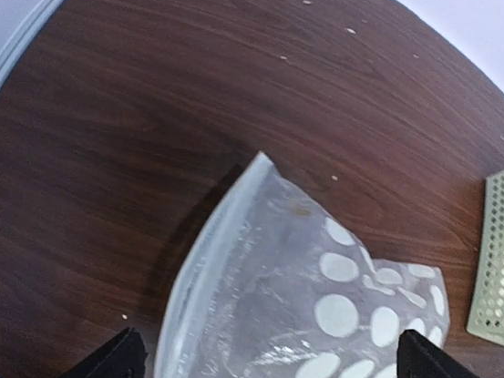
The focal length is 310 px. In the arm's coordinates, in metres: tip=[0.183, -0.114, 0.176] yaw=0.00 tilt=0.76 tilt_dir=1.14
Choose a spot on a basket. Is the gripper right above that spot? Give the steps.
Basket: at (498, 287)
Spot straight below the gripper: (219, 317)
Gap right in the image ≈ 0.393 m
Gap up in the image ≈ -0.015 m (measured parallel to the ground, though from here the point appears above the landing spot)
Image right, in the arm's axes = (cos(yaw), sin(yaw)) = (cos(0.00), sin(0.00)) = (1.000, 0.000)
Image up, in the arm's axes = (-sin(yaw), cos(yaw)) = (0.000, 1.000)
Move = gap right · image right + gap up · image up = 0.393 · (1.000, 0.000) + (-0.015) · (0.000, 1.000) = (0.393, -0.015) m
Target = tip + move = (0.183, -0.114) + (0.393, -0.015) = (0.576, -0.129) m
Distance to move = √(0.393² + (-0.015)²) = 0.393 m
Lined up (within 0.02 m)? 0.393 ≥ 0.02, so no
